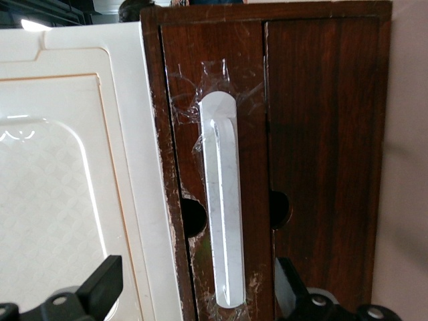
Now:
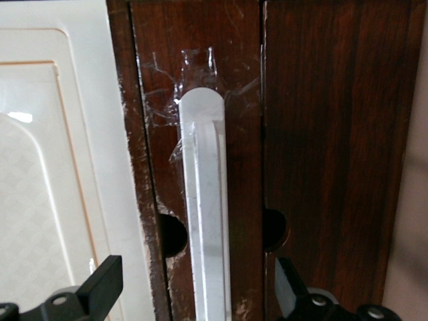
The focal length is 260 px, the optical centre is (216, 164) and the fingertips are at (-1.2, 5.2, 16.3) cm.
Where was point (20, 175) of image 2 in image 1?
[65, 169]
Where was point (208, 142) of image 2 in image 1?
[228, 133]
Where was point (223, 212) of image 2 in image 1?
[238, 192]
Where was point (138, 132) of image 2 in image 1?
[166, 129]
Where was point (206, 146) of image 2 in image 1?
[225, 136]
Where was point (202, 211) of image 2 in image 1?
[223, 190]
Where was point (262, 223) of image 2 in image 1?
[269, 204]
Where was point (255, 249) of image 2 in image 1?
[264, 227]
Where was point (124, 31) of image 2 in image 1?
[155, 47]
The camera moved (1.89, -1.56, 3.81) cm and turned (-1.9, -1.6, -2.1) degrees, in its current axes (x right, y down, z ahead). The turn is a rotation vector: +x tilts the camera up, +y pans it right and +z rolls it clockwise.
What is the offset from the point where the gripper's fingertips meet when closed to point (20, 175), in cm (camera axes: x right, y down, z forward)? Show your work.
Match in image 1: (65, 169)
Lens distortion: small
Without the rotation = (65, 169) rotated by (1.9, 1.6, 2.1) degrees = (75, 155)
Disparity in x = 75 - 20 = 55 px
Pixels from centre = 75 - 216 = -141 px
Depth = (focal length * move right - pixels from centre * move ahead) / disparity = (260 * 1.89 - (-141) * 3.81) / 55 = (491.4 - (-537.21)) / 55 = 1028.61 / 55 = 18.7 cm
Right of the camera = (x - centre x) * depth / focal length = (20 - 216) * 18.7 / 260 = -14.1 cm
Down from the camera = (y - centre y) * depth / focal length = (175 - 164) * 18.7 / 260 = 0.8 cm
Offset = (right, down, depth) - fingertips = (-14.1, 0.8, 18.7) - (-1.2, 5.2, 16.3) = (-12.9, -4.4, 2.4) cm
Is that point where the fingertips would close? no
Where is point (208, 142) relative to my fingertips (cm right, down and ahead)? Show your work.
Match in image 1: (228, 133)
Lens distortion: small
Without the rotation = (228, 133) rotated by (1.9, 1.6, 2.1) degrees = (237, 125)
Disparity in x = 237 - 208 = 29 px
Pixels from centre = 237 - 216 = 21 px
Depth = (focal length * move right - pixels from centre * move ahead) / disparity = (260 * 1.89 - 21 * 3.81) / 29 = (491.4 - 80.01) / 29 = 411.39 / 29 = 14.2 cm
Right of the camera = (x - centre x) * depth / focal length = (208 - 216) * 14.2 / 260 = -0.4 cm
Down from the camera = (y - centre y) * depth / focal length = (142 - 164) * 14.2 / 260 = -1.2 cm
Offset = (right, down, depth) - fingertips = (-0.4, -1.2, 14.2) - (-1.2, 5.2, 16.3) = (0.8, -6.4, -2.1) cm
Is that point where the fingertips would close? no
